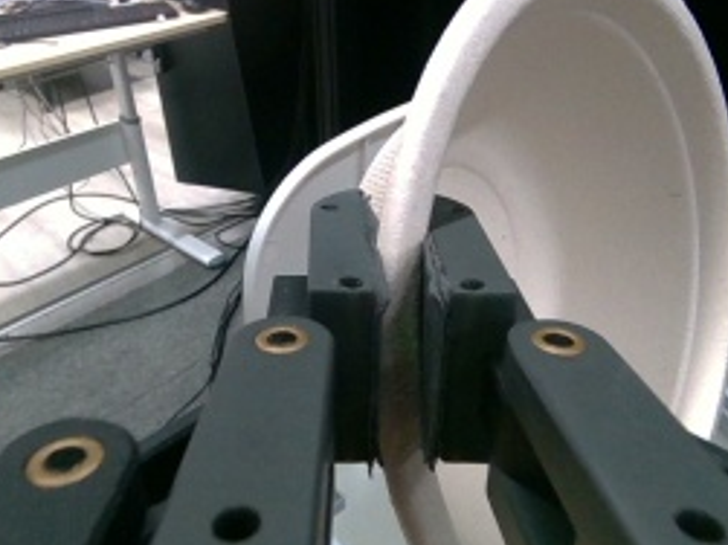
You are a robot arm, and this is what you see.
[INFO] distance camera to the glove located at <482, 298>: no glove in this image
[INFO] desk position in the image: <18, 50>
